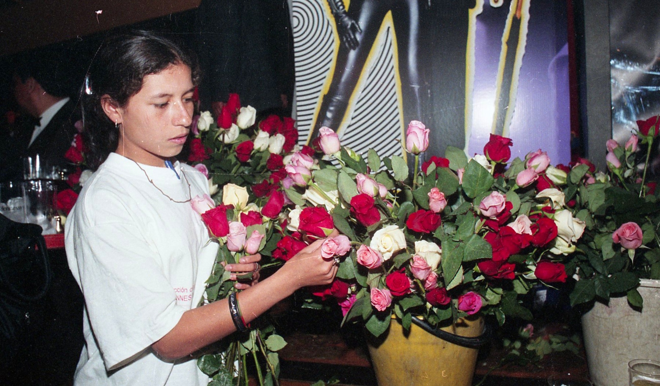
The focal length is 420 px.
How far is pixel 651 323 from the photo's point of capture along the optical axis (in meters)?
1.10

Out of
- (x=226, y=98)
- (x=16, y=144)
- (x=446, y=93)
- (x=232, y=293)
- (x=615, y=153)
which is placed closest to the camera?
(x=232, y=293)

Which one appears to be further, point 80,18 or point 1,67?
point 1,67

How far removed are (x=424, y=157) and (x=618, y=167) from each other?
0.63m

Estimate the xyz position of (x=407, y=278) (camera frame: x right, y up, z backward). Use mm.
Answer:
(157, -173, -853)

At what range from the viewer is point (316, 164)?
3.61ft

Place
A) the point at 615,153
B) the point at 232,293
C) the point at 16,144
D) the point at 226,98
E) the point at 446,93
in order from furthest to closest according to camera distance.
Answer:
the point at 16,144, the point at 226,98, the point at 446,93, the point at 615,153, the point at 232,293

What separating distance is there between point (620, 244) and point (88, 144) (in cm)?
146

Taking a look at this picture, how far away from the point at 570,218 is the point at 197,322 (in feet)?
2.82

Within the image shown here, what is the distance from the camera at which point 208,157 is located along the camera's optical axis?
158 cm

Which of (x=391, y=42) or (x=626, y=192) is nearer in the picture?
(x=626, y=192)

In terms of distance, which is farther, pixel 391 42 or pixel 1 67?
pixel 1 67

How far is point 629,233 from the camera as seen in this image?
107 centimetres

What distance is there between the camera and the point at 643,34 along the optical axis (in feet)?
4.59

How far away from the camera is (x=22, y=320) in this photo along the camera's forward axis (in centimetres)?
123

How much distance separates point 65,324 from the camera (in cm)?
181

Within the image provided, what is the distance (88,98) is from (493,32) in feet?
4.39

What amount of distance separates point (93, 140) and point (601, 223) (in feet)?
4.64

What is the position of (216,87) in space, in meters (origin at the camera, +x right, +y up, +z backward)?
(-0.50, 0.46, -1.85)

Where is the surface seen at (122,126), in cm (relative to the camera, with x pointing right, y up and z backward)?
(-51, 16, -103)

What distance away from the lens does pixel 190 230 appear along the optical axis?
3.51 ft

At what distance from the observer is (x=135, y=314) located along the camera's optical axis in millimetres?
863

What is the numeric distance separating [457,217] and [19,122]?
115 inches
